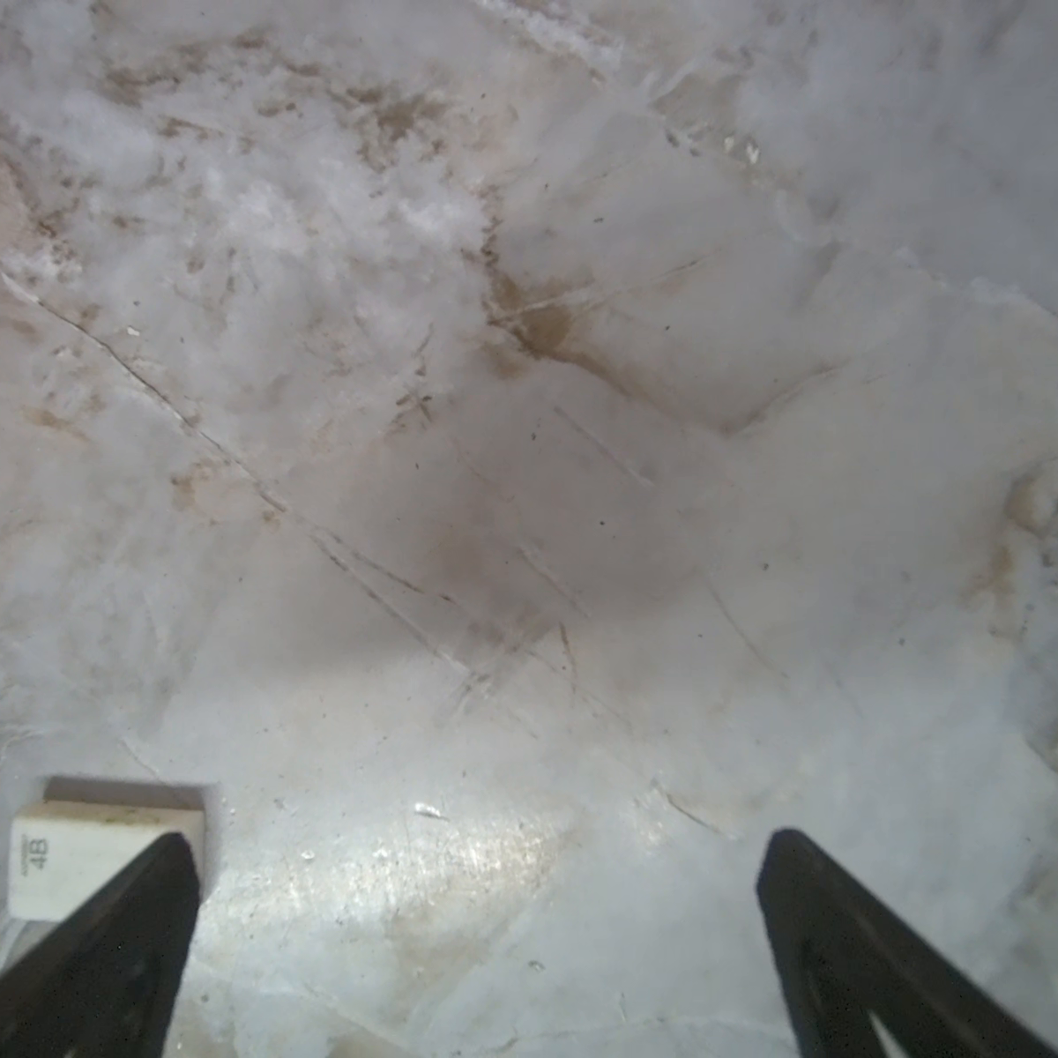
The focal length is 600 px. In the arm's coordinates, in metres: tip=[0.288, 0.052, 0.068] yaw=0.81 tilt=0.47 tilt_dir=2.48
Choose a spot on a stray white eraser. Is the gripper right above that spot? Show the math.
Stray white eraser: pixel (79, 843)
Spot straight below the gripper: (497, 742)
Gap right in the picture ≈ -0.101 m
Gap up in the picture ≈ -0.022 m
Picture right, in the arm's axes = (cos(yaw), sin(yaw)) = (cos(0.81), sin(0.81)) = (0.689, 0.724)
Picture up, in the arm's axes = (-sin(yaw), cos(yaw)) = (-0.724, 0.689)
Move = gap right · picture right + gap up · picture up = -0.101 · (0.689, 0.724) + (-0.022) · (-0.724, 0.689) = (-0.054, -0.088) m
New position = tip + move = (0.288, 0.052) + (-0.054, -0.088) = (0.234, -0.036) m
Distance to move = √((-0.054)² + (-0.088)²) = 0.103 m
Lined up (within 0.02 m)? 0.103 ≥ 0.02, so no
